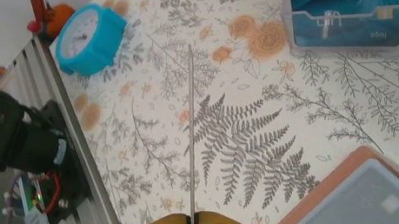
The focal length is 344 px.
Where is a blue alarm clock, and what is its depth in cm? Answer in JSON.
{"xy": [91, 37], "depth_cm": 48.7}
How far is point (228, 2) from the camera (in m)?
0.41
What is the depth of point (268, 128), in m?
0.32
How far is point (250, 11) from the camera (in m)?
0.39
